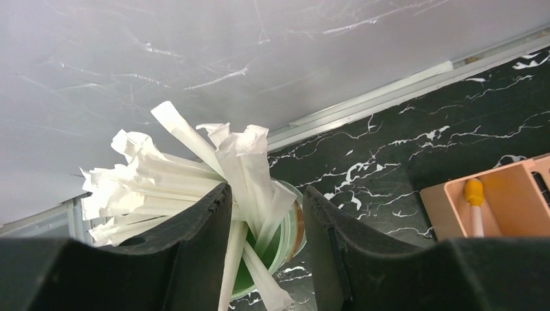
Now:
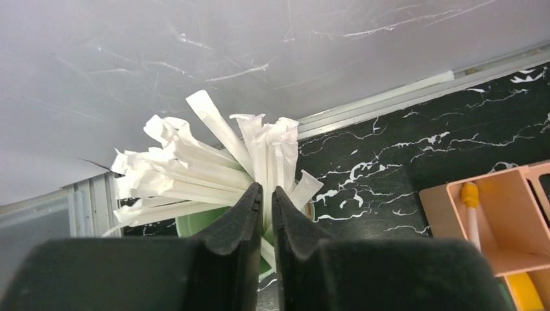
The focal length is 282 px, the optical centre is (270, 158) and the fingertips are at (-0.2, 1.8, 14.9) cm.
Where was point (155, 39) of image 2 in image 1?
[120, 51]
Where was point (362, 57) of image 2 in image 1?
[348, 54]
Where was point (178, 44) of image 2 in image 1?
[145, 54]
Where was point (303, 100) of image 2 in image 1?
[292, 102]
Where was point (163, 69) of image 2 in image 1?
[136, 80]
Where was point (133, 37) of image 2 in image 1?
[95, 51]
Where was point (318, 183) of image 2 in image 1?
[288, 192]
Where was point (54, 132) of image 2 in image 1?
[39, 150]
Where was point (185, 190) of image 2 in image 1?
[159, 206]
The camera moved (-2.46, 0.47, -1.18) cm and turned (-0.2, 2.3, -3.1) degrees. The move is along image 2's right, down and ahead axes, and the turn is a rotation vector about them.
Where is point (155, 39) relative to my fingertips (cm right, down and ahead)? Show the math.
In image 1: (120, 51)
Lens distortion: small
Corrected for the turn = (120, 51) rotated by (0.2, -2.3, 3.1) degrees = (111, 39)
Shift in x = 111 − 155 = -44 px
Pixels from centre = 111 − 270 = -159 px
Depth = (focal length × move right − pixels from centre × move ahead) ÷ shift = (282 × (-2.46) − (-159) × (-1.18)) ÷ (-44) = (-693.72 − 187.62) ÷ (-44) = -881.34 ÷ (-44) = 20.0 cm
Right of the camera ≈ -8.2 cm
Down from the camera ≈ -8.6 cm
From the fingertips = (right, down, depth) − fingertips = (-8.2, -8.6, 20.0) − (-0.2, 1.8, 14.9) = (-8.0, -10.4, 5.1) cm
Would the fingertips close on that exact spot? no
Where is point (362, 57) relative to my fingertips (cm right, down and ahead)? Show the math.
In image 1: (348, 54)
Lens distortion: small
Corrected for the turn = (348, 54) rotated by (0.2, -2.3, 3.1) degrees = (341, 58)
Shift in x = 341 − 362 = -21 px
Pixels from centre = 341 − 270 = 71 px
Depth = (focal length × move right − pixels from centre × move ahead) ÷ shift = (282 × (-2.46) − 71 × (-1.18)) ÷ (-21) = (-693.72 − (-83.78)) ÷ (-21) = -609.94 ÷ (-21) = 29.0 cm
Right of the camera = (x − centre x) × depth ÷ focal length = (362 − 270) × 29.0 ÷ 282 = 9.5 cm
Down from the camera = (y − centre y) × depth ÷ focal length = (57 − 158) × 29.0 ÷ 282 = -10.4 cm
From the fingertips = (right, down, depth) − fingertips = (9.5, -10.4, 29.0) − (-0.2, 1.8, 14.9) = (9.7, -12.2, 14.1) cm
Would the fingertips close on that exact spot? no
